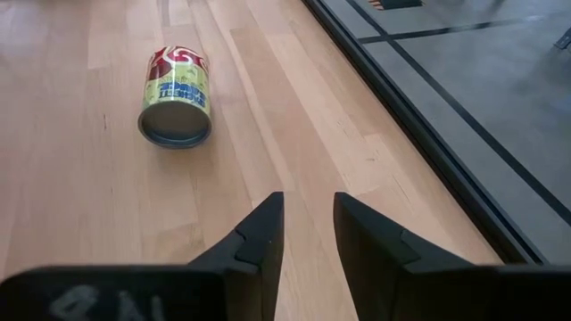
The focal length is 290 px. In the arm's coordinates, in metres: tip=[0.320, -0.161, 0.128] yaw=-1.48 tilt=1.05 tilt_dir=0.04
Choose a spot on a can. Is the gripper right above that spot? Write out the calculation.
Can: at (175, 123)
Spot straight below the gripper: (283, 304)
Error right in the image ≈ -0.105 m
Error up in the image ≈ 0.144 m
Image right, in the arm's axes = (cos(yaw), sin(yaw)) = (cos(-1.48), sin(-1.48)) = (0.091, -0.996)
Image up, in the arm's axes = (-sin(yaw), cos(yaw)) = (0.996, 0.091)
Move = error right × image right + error up × image up = -0.105 × (0.091, -0.996) + 0.144 × (0.996, 0.091) = (0.134, 0.118) m
Target = tip + move = (0.320, -0.161) + (0.134, 0.118) = (0.454, -0.043) m
Length of the move = √(0.134² + 0.118²) = 0.179 m
Lined up (within 0.02 m)? 0.179 ≥ 0.02, so no
